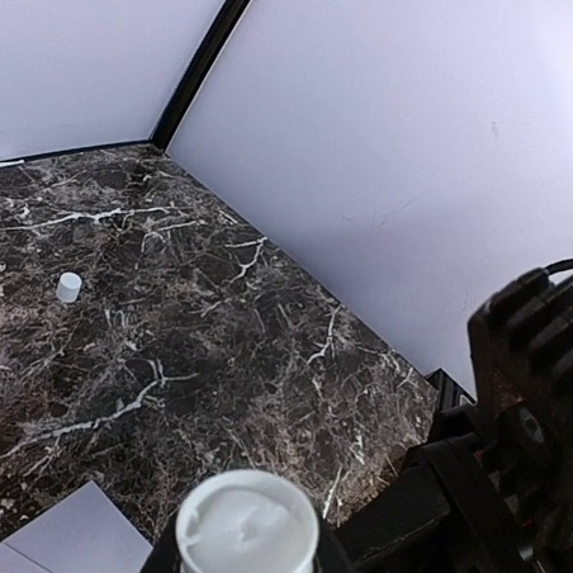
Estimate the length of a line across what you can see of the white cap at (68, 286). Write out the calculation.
Physical size ≈ 3.1 cm
Edge pixels: (64, 302), (73, 273)
Apparent size = √((73 − 64)² + (302 − 273)²) = 30 px
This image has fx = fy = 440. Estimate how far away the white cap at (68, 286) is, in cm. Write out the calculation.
Distance = focal length × physical size ÷ apparent size = 440 × 3.1 ÷ 30 = 45.5 cm
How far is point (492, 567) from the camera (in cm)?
8.5
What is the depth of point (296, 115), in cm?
73.1
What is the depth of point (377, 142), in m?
0.680
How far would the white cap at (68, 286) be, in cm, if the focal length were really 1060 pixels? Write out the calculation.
Distance = focal length × physical size ÷ apparent size = 1060 × 3.1 ÷ 30 = 109.5 cm
